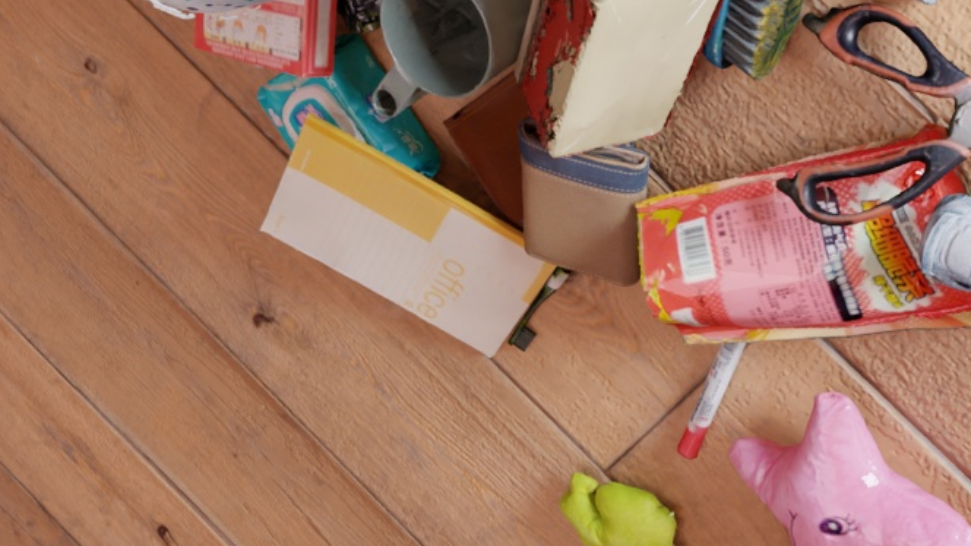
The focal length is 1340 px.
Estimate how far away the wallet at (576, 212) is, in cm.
89.2
